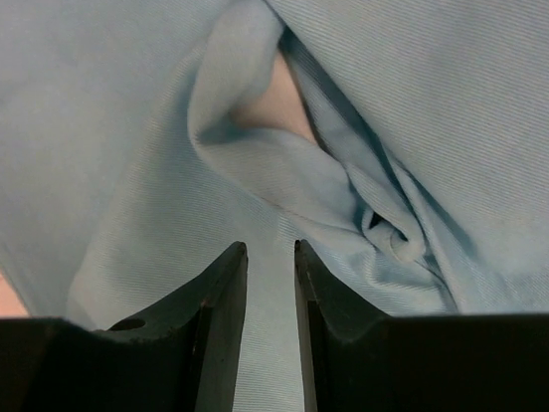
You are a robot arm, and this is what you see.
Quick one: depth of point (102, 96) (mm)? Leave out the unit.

223

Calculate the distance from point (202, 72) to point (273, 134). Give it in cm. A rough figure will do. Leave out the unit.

4

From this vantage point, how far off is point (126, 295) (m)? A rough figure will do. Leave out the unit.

0.23

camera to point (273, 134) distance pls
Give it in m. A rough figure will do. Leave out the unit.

0.17

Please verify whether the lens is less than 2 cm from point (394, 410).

no

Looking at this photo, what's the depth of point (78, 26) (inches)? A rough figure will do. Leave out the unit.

8

